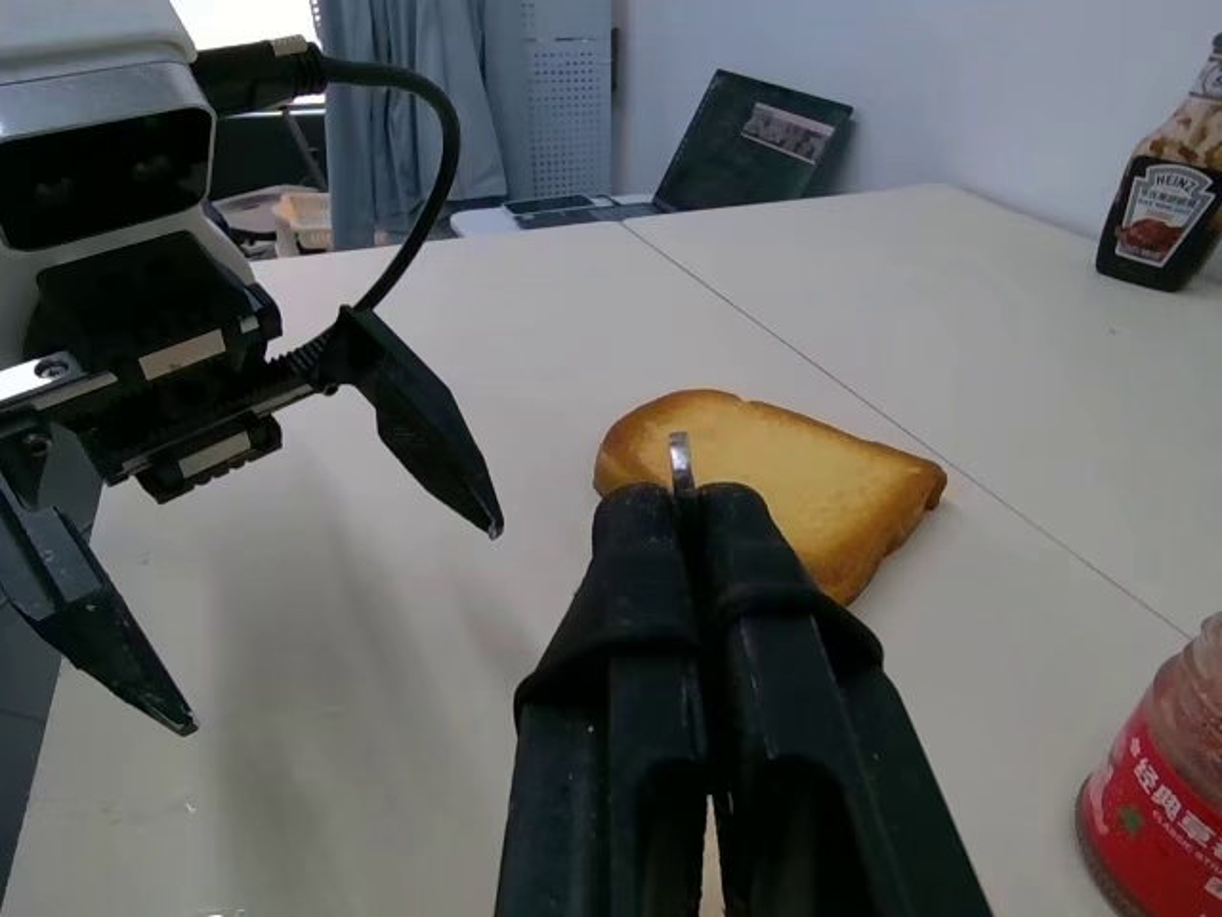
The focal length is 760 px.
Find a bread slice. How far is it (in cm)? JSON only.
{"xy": [846, 497], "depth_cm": 31.4}
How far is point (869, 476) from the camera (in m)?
0.33
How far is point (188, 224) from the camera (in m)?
0.17
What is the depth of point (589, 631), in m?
0.07
